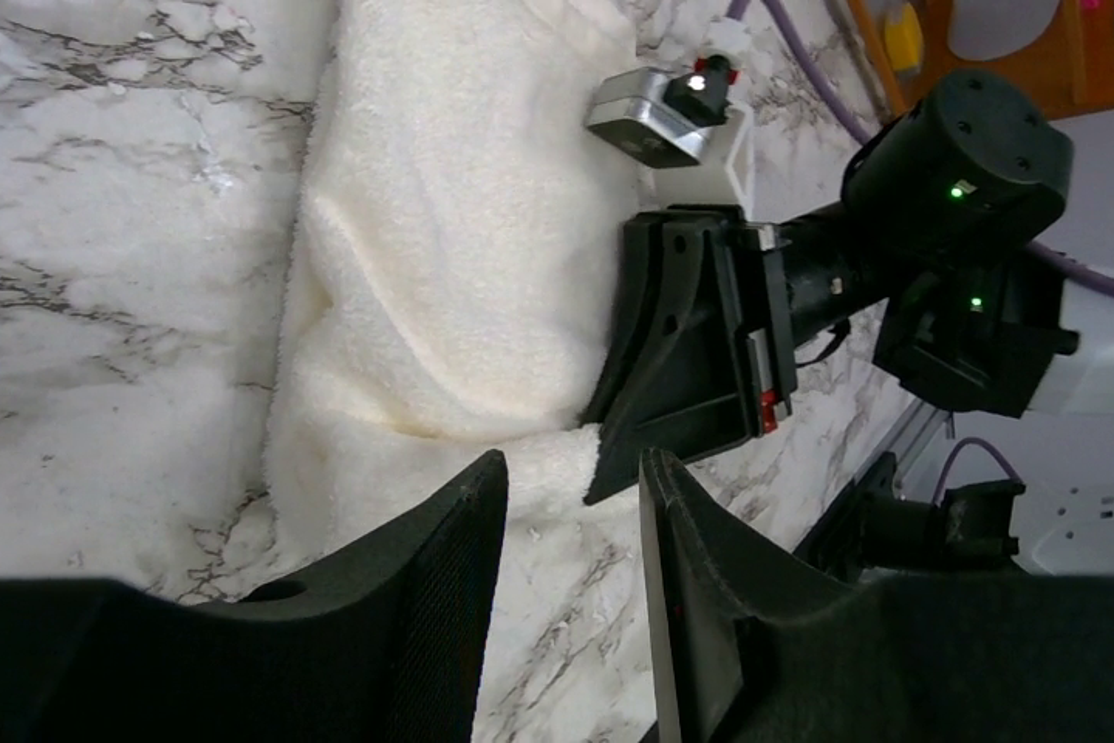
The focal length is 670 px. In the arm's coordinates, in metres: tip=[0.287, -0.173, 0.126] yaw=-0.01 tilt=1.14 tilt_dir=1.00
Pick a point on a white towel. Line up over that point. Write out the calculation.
White towel: pixel (469, 197)
Spot straight below the gripper: (341, 439)
Error right in the image ≈ 0.050 m
Error up in the image ≈ 0.087 m
Image right, in the arm's axes = (cos(yaw), sin(yaw)) = (cos(-0.01), sin(-0.01)) = (1.000, -0.010)
Image up, in the arm's axes = (-sin(yaw), cos(yaw)) = (0.010, 1.000)
Move = error right × image right + error up × image up = 0.050 × (1.000, -0.010) + 0.087 × (0.010, 1.000) = (0.051, 0.086) m
Target = tip + move = (0.287, -0.173) + (0.051, 0.086) = (0.338, -0.087) m
Distance to move = √(0.051² + 0.086²) = 0.100 m
Lined up to begin with (within 0.02 m)? 0.100 ≥ 0.02, so no
